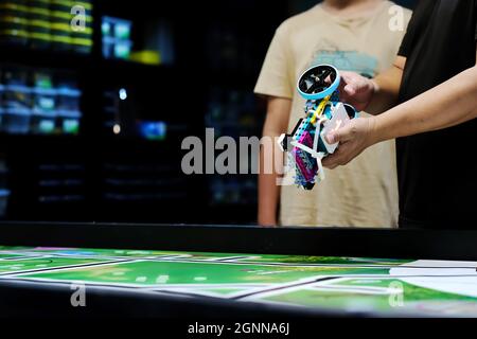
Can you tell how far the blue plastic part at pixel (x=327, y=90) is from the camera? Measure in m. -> 1.78
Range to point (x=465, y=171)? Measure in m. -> 1.87
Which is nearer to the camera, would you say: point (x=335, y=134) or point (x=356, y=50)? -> point (x=335, y=134)
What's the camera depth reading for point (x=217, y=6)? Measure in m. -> 2.43
